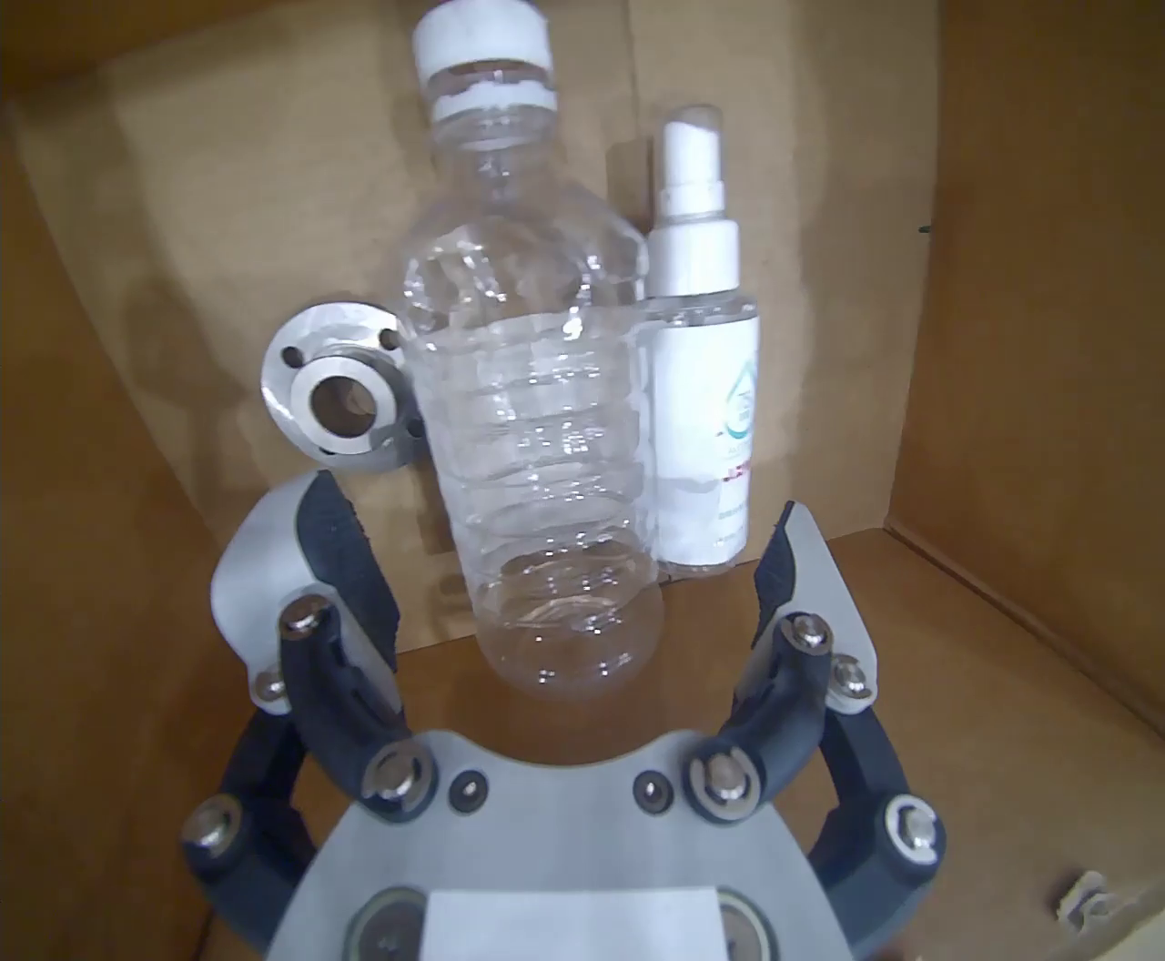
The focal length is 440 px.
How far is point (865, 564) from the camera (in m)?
0.19
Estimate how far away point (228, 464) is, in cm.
15.3
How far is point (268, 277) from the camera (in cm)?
13.0
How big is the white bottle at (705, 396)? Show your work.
True span ~ 14.5 cm
Edges: (696, 105), (712, 572)
Apparent span = sqrt((712 - 696)**2 + (572 - 105)**2) = 467 px
